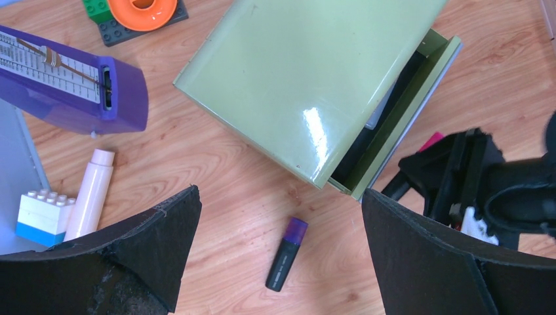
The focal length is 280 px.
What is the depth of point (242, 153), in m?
0.416
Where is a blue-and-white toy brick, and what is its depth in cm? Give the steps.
Position in the image: (45, 206)
Edge pixels: (35, 241), (50, 191)
Span in the image = sqrt((50 - 35)^2 + (241 - 191)^2) = 52 px
Actual span: about 6.7 cm
Depth = focal length * actual span / span in the image = 280 * 6.7 / 52 = 36.1 cm
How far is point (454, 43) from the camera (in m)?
0.351
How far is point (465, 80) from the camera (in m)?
0.429
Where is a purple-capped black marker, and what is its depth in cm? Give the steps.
Position in the image: (288, 249)
Edge pixels: (271, 289), (300, 220)
Span in the image = sqrt((300 - 271)^2 + (289 - 220)^2) = 75 px
Actual span: about 10.5 cm
Depth = focal length * actual span / span in the image = 280 * 10.5 / 75 = 39.2 cm
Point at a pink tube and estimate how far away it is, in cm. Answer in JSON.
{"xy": [87, 209], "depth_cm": 38.0}
